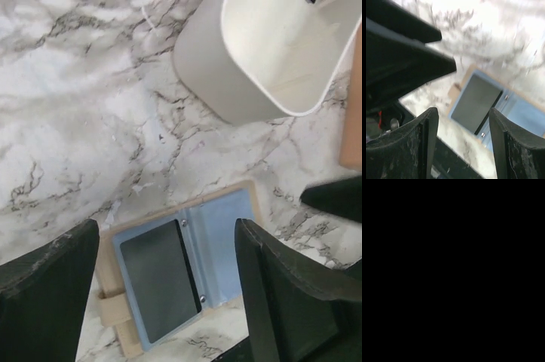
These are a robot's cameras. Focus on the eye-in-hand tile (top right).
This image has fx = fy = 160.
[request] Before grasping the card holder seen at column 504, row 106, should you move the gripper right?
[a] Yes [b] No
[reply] a
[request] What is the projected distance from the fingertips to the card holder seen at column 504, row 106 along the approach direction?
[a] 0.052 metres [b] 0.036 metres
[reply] a
